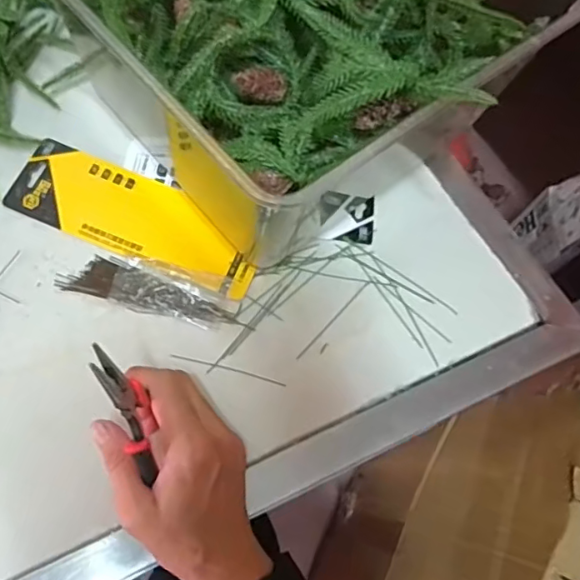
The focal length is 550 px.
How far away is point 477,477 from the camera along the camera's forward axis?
81.4cm

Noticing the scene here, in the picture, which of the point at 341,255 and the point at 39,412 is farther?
the point at 341,255

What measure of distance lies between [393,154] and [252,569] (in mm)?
353

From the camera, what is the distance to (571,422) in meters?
0.773

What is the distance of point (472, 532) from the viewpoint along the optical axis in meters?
0.768

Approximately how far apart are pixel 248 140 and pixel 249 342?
154 mm

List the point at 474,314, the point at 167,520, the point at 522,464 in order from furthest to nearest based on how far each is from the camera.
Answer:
the point at 522,464 → the point at 474,314 → the point at 167,520

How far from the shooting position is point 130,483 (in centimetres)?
30.9

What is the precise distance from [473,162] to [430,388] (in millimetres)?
1162

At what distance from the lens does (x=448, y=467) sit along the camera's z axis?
2.800 ft

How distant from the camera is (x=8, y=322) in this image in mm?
394

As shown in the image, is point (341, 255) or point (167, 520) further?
point (341, 255)

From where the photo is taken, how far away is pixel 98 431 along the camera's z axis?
0.324m

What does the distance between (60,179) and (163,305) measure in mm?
153

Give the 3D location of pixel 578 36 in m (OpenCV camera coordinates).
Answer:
(0.563, -0.504, 1.156)

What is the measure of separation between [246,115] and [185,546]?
266mm

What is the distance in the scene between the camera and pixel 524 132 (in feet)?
4.253

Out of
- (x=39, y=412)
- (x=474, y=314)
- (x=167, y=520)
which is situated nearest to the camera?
(x=167, y=520)

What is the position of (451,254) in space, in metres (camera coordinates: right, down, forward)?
(0.132, -0.030, 0.478)

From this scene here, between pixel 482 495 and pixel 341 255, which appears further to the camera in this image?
pixel 482 495

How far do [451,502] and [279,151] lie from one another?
64.6cm

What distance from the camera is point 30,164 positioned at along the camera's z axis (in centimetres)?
45.2

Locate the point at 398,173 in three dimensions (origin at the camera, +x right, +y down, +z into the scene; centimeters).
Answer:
(9.4, -10.3, 49.6)
